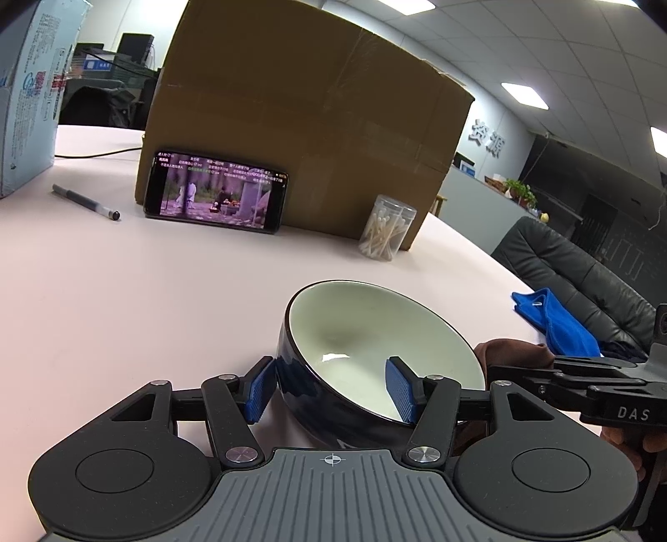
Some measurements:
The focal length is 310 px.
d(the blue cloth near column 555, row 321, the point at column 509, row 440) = 471mm.
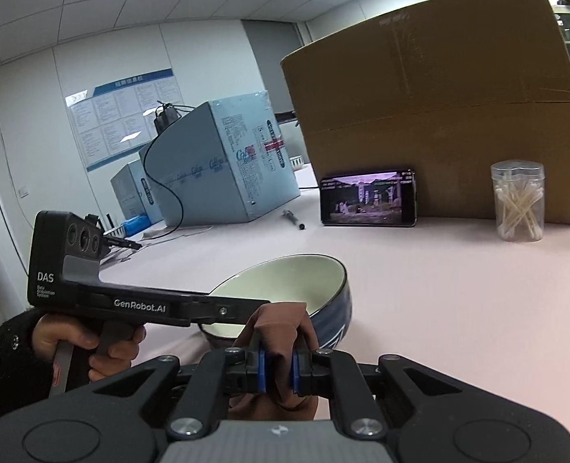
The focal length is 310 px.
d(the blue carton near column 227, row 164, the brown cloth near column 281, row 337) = 568mm.
